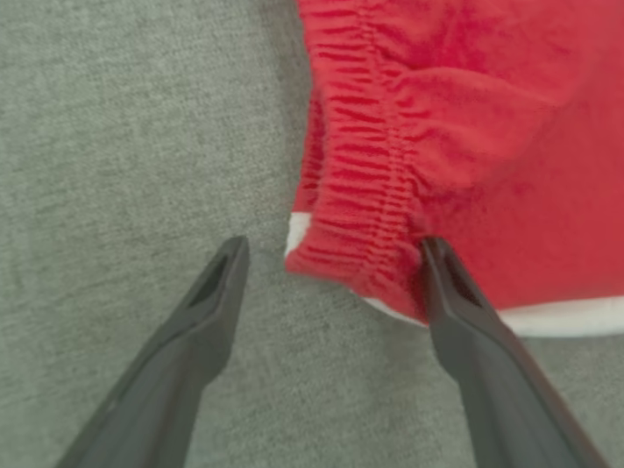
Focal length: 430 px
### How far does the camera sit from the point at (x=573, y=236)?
approximately 11.5cm

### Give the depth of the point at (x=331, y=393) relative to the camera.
approximately 10.2cm

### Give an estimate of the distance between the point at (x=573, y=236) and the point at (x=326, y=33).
approximately 8.5cm

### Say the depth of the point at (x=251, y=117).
approximately 10.5cm

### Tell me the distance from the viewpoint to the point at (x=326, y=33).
approximately 9.1cm

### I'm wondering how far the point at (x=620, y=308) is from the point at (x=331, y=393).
approximately 8.4cm

